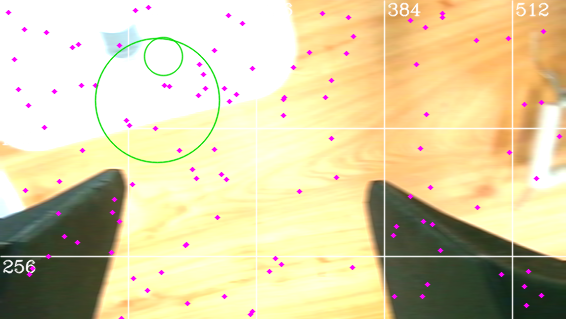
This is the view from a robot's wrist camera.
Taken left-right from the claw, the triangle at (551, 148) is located 21.1 cm to the right.
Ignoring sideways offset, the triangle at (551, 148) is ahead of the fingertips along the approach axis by 9.9 cm.
